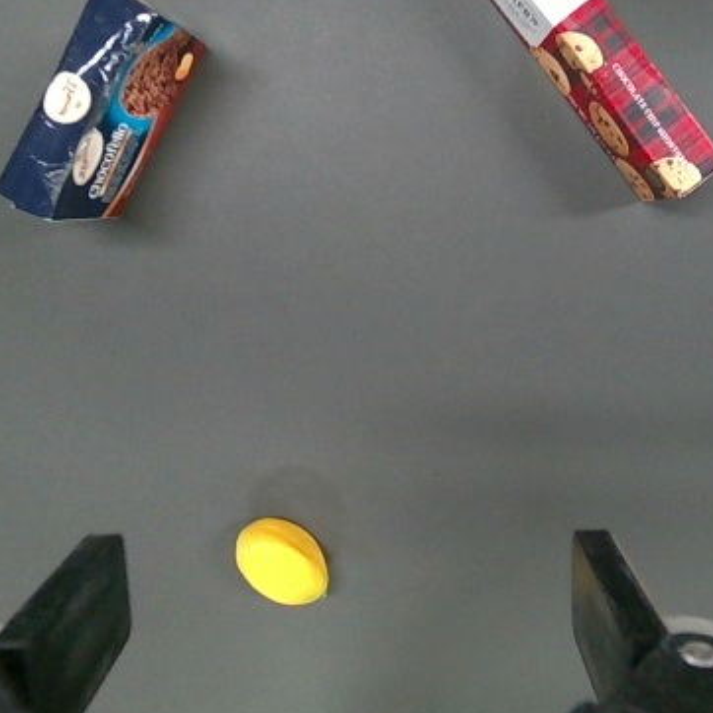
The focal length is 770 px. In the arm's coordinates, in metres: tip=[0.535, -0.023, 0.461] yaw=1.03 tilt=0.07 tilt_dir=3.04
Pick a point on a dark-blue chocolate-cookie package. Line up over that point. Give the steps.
Dark-blue chocolate-cookie package: pixel (97, 101)
Going straight down, the gripper lands at: (397, 298)
Offset right in the image ≈ -0.184 m
Offset up in the image ≈ 0.139 m
Image right, in the arm's axes = (cos(yaw), sin(yaw)) = (cos(1.03), sin(1.03)) = (0.515, 0.857)
Image up, in the arm's axes = (-sin(yaw), cos(yaw)) = (-0.857, 0.515)
Move = offset right × image right + offset up × image up = -0.184 × (0.515, 0.857) + 0.139 × (-0.857, 0.515) = (-0.214, -0.086) m
Goal = tip + move = (0.535, -0.023) + (-0.214, -0.086) = (0.321, -0.109) m
Distance to move = √((-0.214)² + (-0.086)²) = 0.231 m
Lined up to begin with (within 0.02 m)? 0.231 ≥ 0.02, so no
